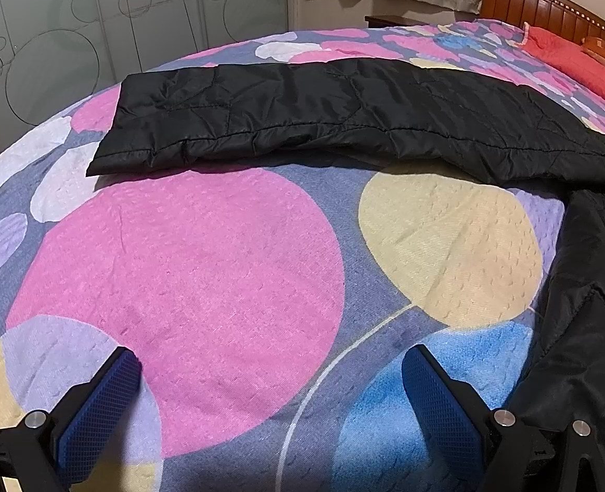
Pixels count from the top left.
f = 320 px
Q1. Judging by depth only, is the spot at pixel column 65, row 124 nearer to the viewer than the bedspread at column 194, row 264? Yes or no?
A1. no

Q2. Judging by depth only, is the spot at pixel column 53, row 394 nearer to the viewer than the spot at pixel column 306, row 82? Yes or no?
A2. yes

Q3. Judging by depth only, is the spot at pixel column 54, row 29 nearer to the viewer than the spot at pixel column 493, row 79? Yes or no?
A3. no

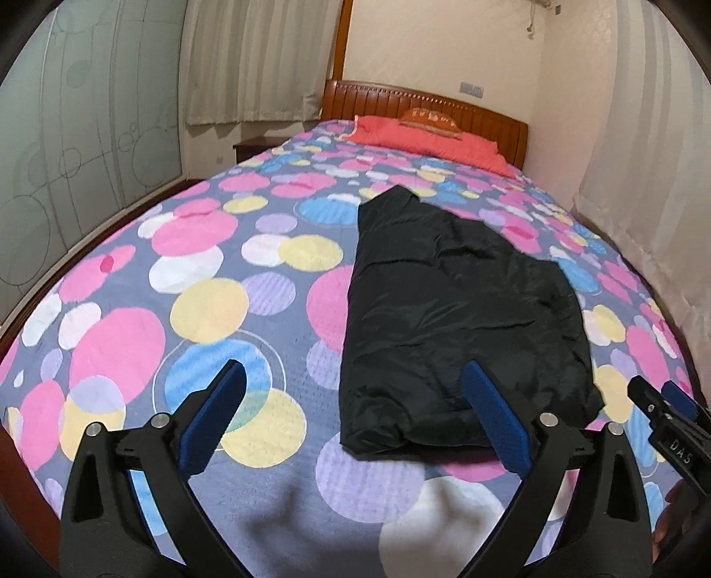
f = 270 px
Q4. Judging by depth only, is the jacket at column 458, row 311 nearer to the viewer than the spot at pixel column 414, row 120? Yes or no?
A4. yes

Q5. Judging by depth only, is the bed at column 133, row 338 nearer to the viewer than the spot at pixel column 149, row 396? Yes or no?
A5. no

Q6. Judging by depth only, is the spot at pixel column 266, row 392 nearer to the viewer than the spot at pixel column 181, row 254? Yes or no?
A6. yes

